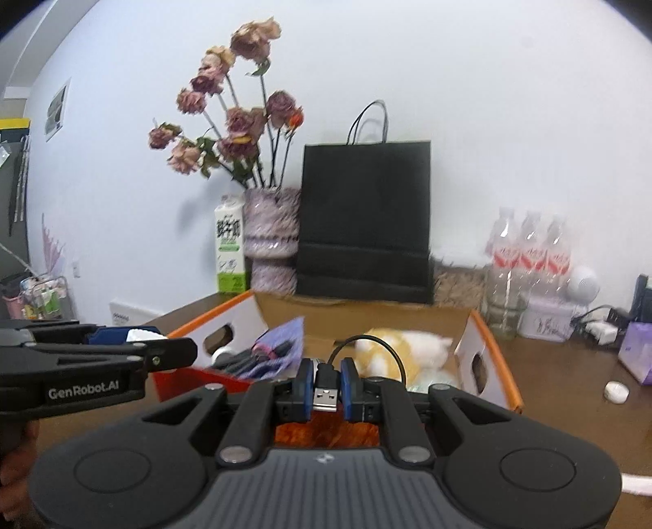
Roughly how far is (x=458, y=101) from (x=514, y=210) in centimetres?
26.5

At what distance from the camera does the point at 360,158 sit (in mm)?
524

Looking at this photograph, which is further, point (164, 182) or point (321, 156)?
point (164, 182)

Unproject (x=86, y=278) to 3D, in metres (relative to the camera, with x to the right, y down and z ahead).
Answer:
(-1.211, -0.078, 1.170)

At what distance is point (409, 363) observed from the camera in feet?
0.972

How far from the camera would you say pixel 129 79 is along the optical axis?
2.587ft

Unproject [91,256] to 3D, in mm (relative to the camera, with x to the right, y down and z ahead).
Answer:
(-1105, -175, 1103)

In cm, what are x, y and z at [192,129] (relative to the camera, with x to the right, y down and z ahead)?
(-40.3, -49.6, 75.2)

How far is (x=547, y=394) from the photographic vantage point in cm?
29.4

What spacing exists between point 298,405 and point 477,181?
62.3cm

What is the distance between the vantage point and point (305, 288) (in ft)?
2.019

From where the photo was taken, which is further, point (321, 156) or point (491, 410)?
point (321, 156)

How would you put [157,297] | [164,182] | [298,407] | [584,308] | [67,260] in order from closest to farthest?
[298,407]
[584,308]
[164,182]
[157,297]
[67,260]

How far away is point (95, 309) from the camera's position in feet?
3.913

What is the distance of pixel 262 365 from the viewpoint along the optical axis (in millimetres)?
251

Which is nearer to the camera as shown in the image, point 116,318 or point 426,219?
point 426,219

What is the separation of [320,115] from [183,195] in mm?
481

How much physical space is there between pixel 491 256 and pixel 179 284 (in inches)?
35.15

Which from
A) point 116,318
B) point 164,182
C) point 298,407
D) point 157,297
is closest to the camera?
point 298,407

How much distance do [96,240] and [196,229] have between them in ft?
2.270

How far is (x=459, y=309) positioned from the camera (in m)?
0.389

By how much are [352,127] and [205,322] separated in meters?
0.473

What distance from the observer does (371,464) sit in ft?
0.174
